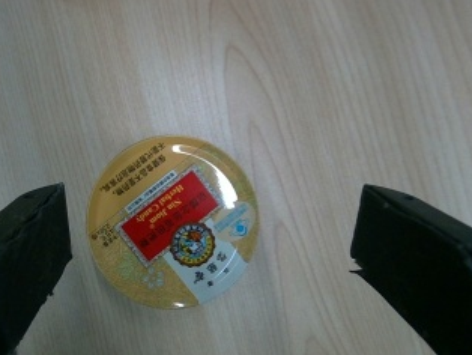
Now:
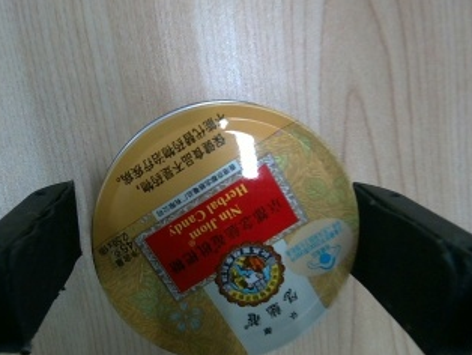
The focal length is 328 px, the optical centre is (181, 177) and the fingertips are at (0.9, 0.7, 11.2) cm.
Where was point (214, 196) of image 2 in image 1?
[163, 194]
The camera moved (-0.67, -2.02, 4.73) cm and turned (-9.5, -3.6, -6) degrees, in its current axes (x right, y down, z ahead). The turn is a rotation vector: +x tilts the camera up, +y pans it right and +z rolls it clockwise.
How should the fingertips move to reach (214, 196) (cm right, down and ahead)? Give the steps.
In image 1: (163, 194)
Lens distortion: small
Corrected for the turn = (163, 194) rotated by (9.5, 3.6, 6) degrees = (185, 139)
Disparity in y = 139 − 196 = -57 px
Pixels from centre = 139 − 177 = -38 px
Depth = (focal length × move down − pixels from centre × move ahead) ÷ disparity = (328 × (-2.02) − (-38) × 4.73) ÷ (-57) = (-662.56 − (-179.74)) ÷ (-57) = -482.82 ÷ (-57) = 8.5 cm
Right of the camera = (x − centre x) × depth ÷ focal length = (214 − 181) × 8.5 ÷ 328 = 0.9 cm
Down from the camera = (y − centre y) × depth ÷ focal length = (196 − 177) × 8.5 ÷ 328 = 0.5 cm
Offset = (right, down, depth) − fingertips = (0.9, 0.5, 8.5) − (0.9, 0.7, 11.2) = (0.0, -0.2, -2.7) cm
If I closed now, would that point be between the fingertips? maybe
